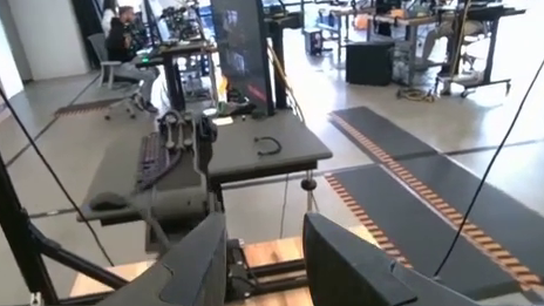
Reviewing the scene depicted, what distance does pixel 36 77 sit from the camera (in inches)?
242.80

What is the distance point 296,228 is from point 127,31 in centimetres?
346.0

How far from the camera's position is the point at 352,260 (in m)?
0.077

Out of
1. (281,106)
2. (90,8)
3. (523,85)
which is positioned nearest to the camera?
(281,106)

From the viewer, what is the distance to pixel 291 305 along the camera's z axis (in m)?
0.802

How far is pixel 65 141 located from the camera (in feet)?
13.838

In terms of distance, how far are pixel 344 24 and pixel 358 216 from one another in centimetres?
444.6

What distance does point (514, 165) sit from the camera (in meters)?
3.227

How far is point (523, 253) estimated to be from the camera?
224.4 centimetres

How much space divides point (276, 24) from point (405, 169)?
2252mm

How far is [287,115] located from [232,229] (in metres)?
1.241

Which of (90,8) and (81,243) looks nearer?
(81,243)

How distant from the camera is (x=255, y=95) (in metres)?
1.162

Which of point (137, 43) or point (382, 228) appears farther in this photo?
point (137, 43)

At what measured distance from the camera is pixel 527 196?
2.800 metres

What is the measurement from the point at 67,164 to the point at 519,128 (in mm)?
4453

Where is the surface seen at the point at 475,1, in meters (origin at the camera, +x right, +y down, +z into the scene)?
(2.424, -1.813, 4.838)

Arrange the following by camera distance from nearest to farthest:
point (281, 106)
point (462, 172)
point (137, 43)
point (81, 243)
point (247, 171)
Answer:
1. point (247, 171)
2. point (281, 106)
3. point (81, 243)
4. point (462, 172)
5. point (137, 43)

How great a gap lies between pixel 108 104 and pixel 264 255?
4.914 m

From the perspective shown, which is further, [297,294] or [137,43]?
[137,43]

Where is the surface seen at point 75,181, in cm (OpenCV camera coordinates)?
(-179.8, 25.7, 328.4)

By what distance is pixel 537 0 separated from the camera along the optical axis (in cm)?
559.9

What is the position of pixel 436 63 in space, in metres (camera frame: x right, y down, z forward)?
(2.146, -1.168, 5.240)
